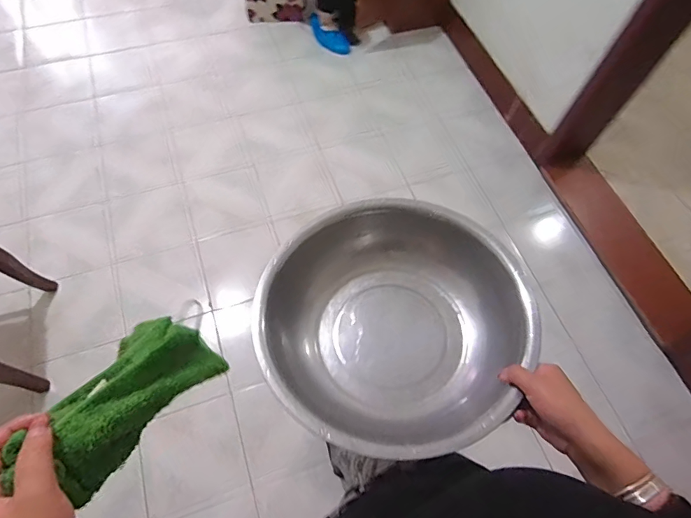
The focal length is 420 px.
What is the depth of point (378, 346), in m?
0.513
